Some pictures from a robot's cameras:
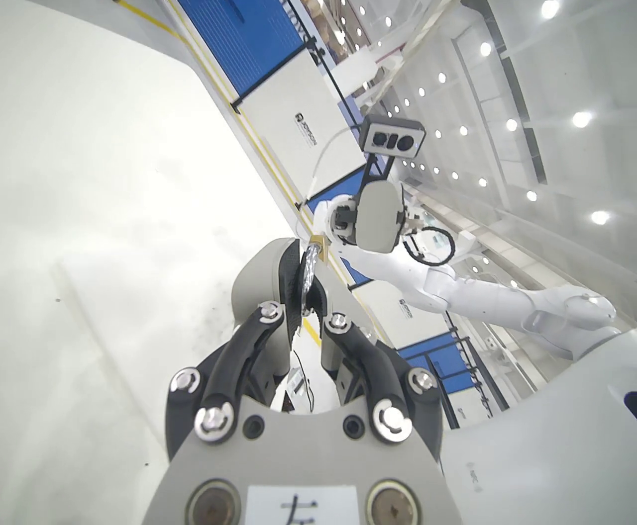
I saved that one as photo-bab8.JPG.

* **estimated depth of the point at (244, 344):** 80 millimetres
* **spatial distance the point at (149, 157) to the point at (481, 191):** 7255 millimetres
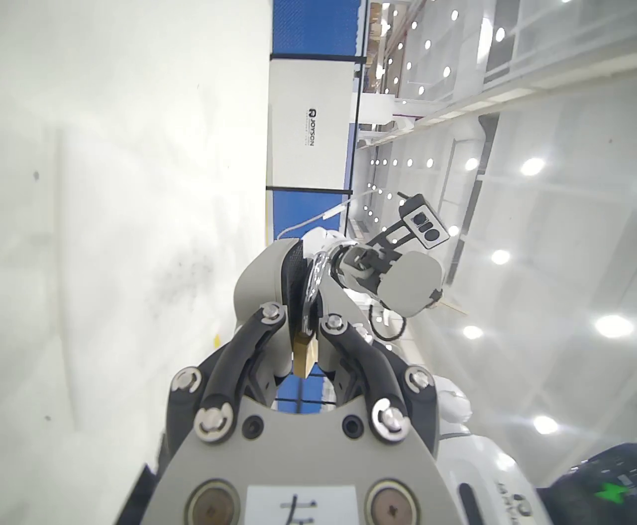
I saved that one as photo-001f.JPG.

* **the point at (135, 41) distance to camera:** 160 millimetres
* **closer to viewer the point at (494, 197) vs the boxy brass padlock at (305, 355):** the boxy brass padlock at (305, 355)
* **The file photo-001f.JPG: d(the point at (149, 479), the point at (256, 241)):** 482 millimetres
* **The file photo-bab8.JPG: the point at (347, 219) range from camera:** 232 millimetres
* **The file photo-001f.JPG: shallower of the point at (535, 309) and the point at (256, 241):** the point at (256, 241)
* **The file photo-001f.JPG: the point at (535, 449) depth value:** 3371 millimetres
